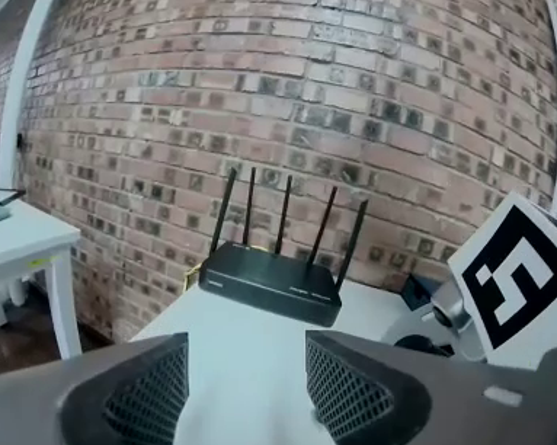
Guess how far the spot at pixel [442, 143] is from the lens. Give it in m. About 0.500 m
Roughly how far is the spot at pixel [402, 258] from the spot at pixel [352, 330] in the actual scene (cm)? About 29.8 cm
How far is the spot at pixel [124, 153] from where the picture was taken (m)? About 0.623 m
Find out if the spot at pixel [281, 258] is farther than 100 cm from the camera No
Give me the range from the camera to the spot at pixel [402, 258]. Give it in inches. About 22.1 in
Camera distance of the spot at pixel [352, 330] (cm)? About 36.1 cm
